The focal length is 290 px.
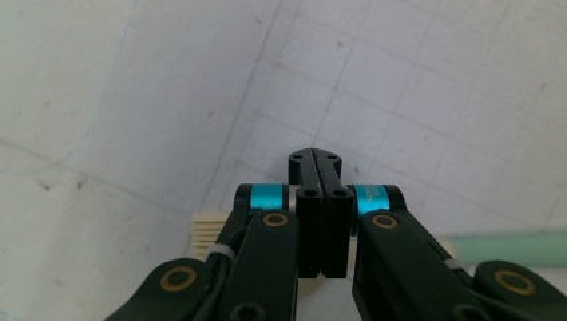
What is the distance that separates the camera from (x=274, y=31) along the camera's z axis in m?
0.107

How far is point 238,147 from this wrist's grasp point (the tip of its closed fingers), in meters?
0.029

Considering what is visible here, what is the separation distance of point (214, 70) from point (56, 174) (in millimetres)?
73

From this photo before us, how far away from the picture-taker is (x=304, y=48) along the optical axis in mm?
107

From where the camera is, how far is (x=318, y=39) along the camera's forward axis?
0.107m

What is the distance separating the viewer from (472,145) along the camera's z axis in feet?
0.358

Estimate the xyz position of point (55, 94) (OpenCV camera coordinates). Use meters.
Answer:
(-0.086, -0.025, 0.109)

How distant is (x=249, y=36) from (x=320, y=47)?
0.087 ft

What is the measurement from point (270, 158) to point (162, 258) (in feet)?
0.189

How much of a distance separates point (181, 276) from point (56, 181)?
0.089 meters

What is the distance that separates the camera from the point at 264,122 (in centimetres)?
10.9

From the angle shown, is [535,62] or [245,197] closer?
[245,197]

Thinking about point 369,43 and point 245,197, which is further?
point 369,43

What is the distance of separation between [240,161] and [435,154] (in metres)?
0.074

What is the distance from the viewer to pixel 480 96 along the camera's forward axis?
0.108m

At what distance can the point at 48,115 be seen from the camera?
109mm

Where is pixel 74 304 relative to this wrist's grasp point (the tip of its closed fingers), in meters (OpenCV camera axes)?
(-0.092, 0.049, 0.000)

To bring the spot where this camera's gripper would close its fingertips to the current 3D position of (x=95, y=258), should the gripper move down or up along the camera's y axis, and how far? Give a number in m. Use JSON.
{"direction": "down", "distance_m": 0.031}

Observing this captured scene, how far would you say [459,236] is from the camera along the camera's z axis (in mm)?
111

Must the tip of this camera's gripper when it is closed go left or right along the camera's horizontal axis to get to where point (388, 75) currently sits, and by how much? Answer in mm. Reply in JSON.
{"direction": "right", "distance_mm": 29}

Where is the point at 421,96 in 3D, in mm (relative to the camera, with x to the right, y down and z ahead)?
(52, -24, 108)

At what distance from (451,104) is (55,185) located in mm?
154

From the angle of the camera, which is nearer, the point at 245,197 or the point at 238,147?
the point at 245,197

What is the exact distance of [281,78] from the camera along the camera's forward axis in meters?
0.108

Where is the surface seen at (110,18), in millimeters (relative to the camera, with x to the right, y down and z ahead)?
(-64, -53, 107)
